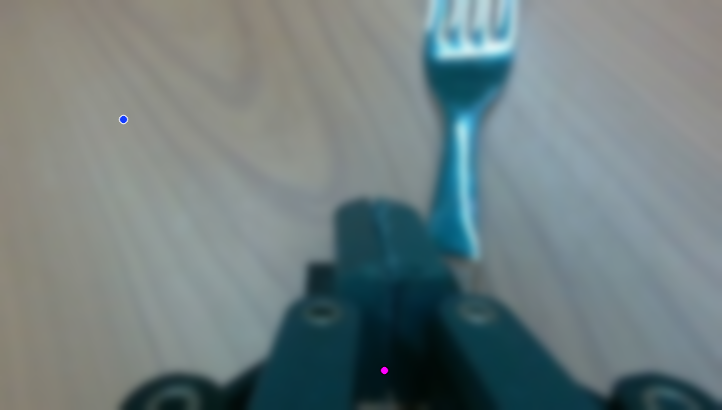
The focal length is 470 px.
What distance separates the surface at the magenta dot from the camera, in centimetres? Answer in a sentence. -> Its depth is about 7.7 centimeters.
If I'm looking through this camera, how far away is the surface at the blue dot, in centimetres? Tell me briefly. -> Somewhere near 14.6 centimeters.
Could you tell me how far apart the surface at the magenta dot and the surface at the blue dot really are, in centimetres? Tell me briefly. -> ~11.9 centimeters
